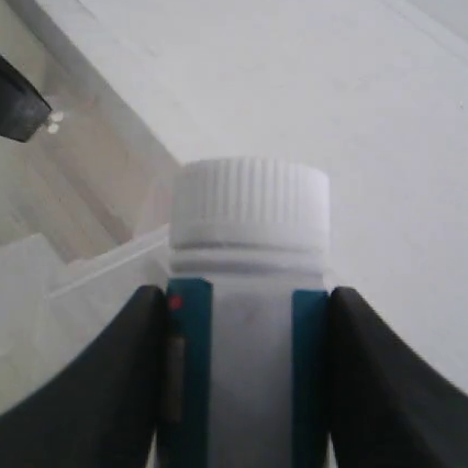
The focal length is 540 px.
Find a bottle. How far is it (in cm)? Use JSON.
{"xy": [244, 407], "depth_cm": 9.4}
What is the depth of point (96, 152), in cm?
26.3
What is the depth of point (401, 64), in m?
0.317
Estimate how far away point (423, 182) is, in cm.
23.8
